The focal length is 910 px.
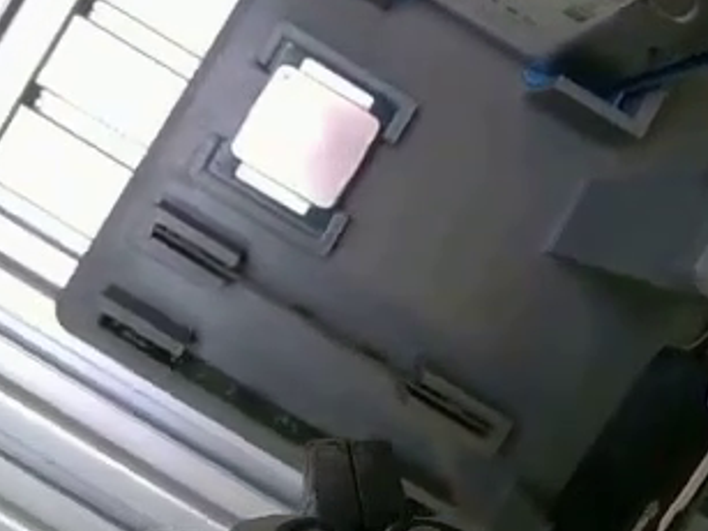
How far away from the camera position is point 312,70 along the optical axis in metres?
0.314

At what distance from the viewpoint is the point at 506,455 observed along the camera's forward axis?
1.124 feet

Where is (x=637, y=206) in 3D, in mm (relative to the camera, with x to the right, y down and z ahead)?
(83, -18, 273)

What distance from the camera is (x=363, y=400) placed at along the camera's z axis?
33.8cm

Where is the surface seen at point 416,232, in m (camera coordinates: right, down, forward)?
(0.022, -0.013, 0.333)

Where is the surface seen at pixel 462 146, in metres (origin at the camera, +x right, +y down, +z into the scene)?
(0.039, -0.043, 0.332)

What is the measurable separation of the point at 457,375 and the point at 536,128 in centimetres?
9.4

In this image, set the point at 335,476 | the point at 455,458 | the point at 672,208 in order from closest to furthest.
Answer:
the point at 335,476
the point at 672,208
the point at 455,458

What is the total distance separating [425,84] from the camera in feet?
1.078

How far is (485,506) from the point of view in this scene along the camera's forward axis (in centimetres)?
34.3

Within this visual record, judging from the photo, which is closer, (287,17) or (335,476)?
(335,476)

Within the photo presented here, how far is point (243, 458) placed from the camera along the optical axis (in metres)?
0.348

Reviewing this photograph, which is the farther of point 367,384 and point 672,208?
point 367,384

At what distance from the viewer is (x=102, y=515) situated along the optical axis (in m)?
0.349

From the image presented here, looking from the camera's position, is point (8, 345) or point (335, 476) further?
point (8, 345)

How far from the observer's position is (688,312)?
342mm

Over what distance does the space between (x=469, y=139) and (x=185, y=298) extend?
11.8cm

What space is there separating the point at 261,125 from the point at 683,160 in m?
0.154

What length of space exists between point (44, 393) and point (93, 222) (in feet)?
0.223

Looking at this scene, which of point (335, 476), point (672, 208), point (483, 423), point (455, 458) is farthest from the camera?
point (455, 458)

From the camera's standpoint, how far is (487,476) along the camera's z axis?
34.3cm

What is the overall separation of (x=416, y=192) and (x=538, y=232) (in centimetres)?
4.7

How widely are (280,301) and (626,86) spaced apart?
0.458 feet
